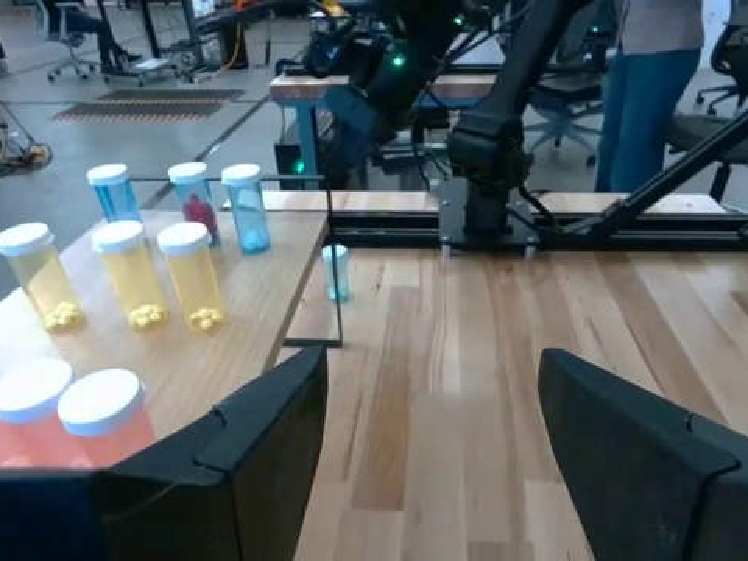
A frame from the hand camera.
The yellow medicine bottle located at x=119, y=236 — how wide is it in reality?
Approx. 0.024 metres.
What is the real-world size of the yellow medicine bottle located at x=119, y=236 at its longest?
Approx. 0.067 metres.
